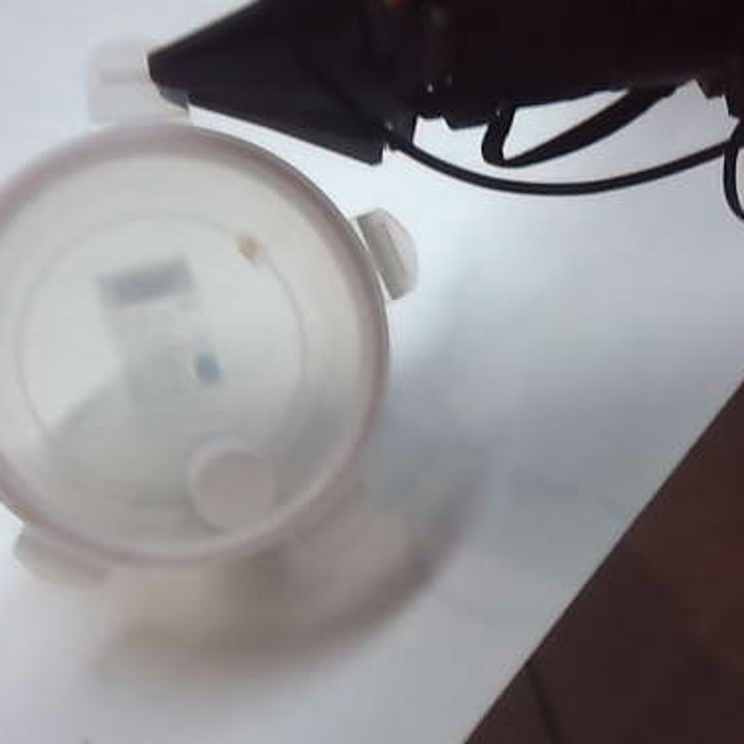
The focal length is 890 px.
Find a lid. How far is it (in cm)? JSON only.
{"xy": [160, 338], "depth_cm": 35.0}
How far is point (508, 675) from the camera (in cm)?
37.9
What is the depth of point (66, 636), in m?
0.37
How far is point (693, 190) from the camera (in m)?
0.52
